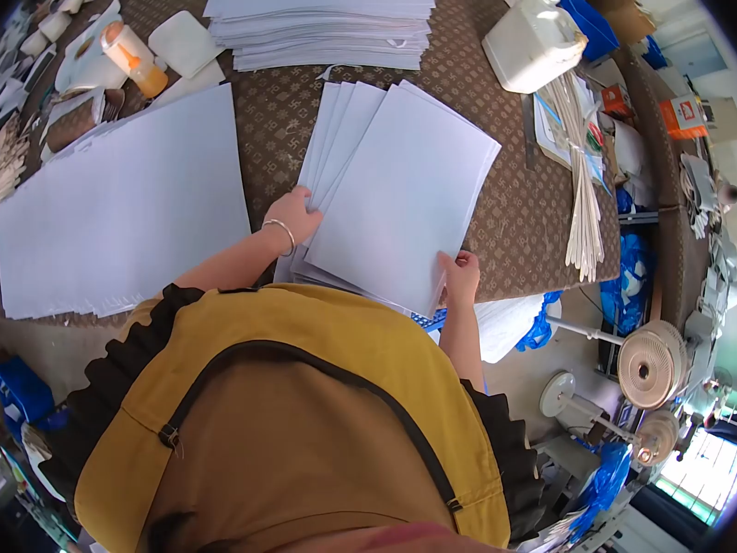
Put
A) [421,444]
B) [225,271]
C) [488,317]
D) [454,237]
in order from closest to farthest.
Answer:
1. [421,444]
2. [225,271]
3. [454,237]
4. [488,317]

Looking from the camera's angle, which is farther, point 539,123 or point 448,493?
point 539,123

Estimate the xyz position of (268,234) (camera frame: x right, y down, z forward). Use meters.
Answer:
(-0.140, -0.059, 0.377)

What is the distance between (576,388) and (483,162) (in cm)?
190.3

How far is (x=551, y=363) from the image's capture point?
1518 millimetres

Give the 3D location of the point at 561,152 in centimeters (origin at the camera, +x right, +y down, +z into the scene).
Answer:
(54.1, -34.0, 59.8)

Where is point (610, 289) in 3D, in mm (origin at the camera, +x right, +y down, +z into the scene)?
(1651, 97, 1401)

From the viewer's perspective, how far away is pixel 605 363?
56.49 inches

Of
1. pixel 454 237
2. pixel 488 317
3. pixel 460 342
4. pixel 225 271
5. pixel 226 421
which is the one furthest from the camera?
pixel 488 317

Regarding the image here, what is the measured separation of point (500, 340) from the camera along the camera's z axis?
1.20 meters

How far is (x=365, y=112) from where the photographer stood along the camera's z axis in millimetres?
497

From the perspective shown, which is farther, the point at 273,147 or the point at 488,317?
the point at 488,317

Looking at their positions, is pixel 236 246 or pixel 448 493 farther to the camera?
pixel 236 246

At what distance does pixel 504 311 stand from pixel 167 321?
122.9cm

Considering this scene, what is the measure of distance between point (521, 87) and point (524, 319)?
1.01 metres

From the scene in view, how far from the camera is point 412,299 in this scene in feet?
1.76

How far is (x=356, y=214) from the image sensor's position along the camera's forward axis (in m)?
0.51

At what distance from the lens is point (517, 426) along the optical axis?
0.21 m

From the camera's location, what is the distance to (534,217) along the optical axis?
0.61 meters

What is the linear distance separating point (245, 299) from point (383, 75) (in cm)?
56.7

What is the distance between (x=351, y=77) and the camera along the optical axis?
506 mm

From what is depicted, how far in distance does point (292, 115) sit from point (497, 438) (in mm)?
613

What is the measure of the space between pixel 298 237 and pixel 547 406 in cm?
191.8
